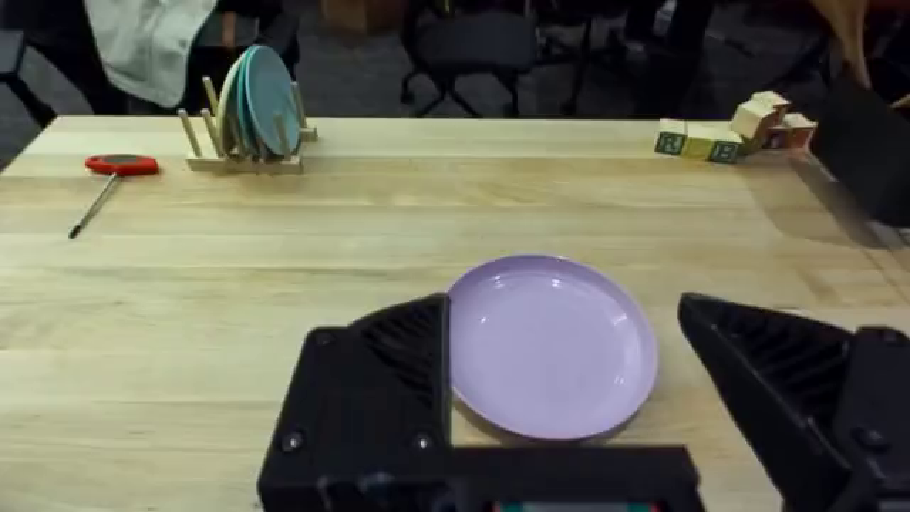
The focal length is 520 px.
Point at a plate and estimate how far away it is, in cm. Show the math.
Position in the image: (266, 87)
Edge pixels: (261, 45), (280, 154)
Size in the image = sqrt((280 - 261)^2 + (154 - 45)^2) = 111 px
Actual size: about 11.7 cm
Distance = focal length * actual size / size in the image = 520 * 11.7 / 111 = 54.8 cm
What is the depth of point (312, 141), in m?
0.641
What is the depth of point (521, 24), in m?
1.970
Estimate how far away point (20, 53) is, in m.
1.156
